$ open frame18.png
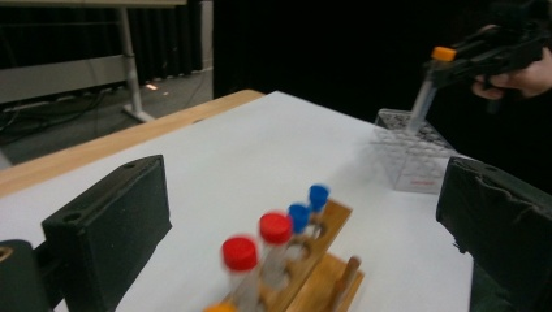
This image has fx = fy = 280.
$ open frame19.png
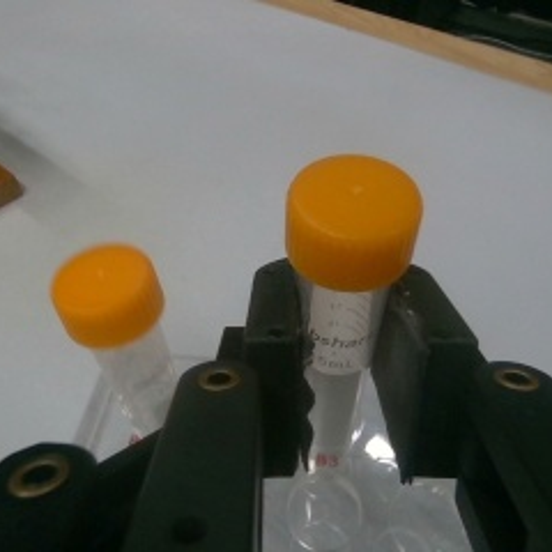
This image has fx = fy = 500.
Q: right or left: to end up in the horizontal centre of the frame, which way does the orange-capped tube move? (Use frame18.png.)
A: left
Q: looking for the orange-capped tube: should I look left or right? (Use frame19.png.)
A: left
